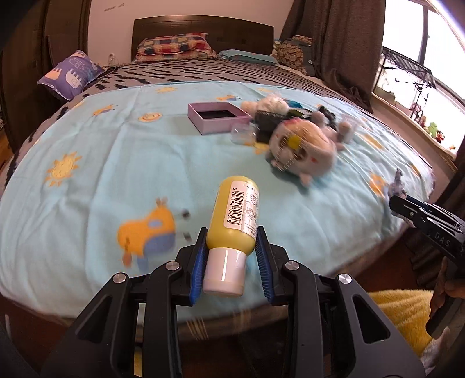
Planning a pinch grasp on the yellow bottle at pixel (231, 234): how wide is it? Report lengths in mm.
28
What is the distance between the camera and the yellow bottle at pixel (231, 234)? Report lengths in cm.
9.7
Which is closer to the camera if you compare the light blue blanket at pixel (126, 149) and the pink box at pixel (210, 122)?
light blue blanket
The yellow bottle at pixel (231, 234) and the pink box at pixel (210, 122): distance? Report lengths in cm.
17.3
